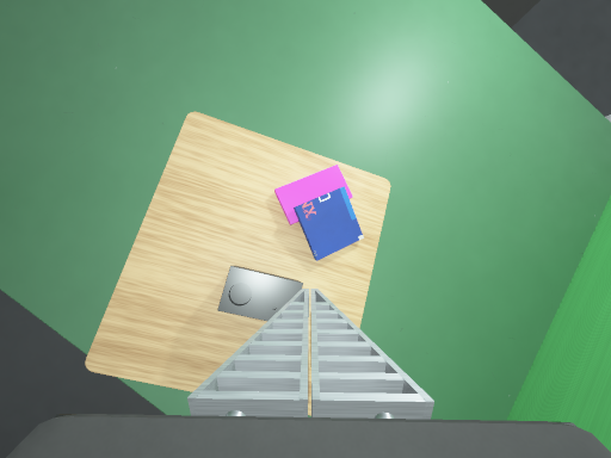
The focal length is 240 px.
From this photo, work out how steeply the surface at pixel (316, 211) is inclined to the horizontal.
11°.
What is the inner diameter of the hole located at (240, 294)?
0.027 m.
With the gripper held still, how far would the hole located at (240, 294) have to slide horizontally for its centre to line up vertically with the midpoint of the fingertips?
0.052 m.
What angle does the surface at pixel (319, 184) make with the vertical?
90°.
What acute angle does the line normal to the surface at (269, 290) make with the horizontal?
90°.
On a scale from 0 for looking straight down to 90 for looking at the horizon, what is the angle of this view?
13°.
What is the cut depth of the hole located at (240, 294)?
0.011 m.
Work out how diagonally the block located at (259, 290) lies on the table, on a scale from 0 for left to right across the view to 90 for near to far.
14°.
